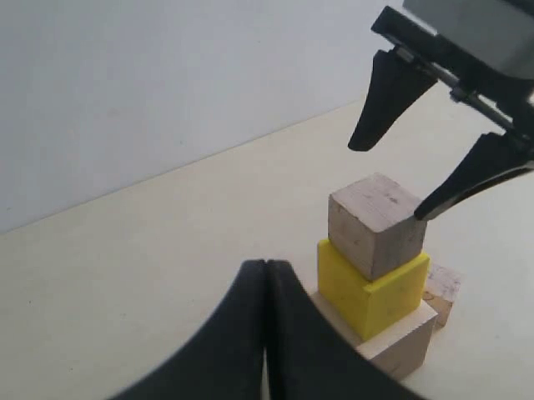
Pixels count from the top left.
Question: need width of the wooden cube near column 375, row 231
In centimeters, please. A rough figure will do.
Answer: 7 cm

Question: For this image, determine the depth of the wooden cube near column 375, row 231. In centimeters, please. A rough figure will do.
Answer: 27 cm

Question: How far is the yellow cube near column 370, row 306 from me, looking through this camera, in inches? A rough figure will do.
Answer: 12 in

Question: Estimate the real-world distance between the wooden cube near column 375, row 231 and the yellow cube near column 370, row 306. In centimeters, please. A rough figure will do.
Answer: 7 cm

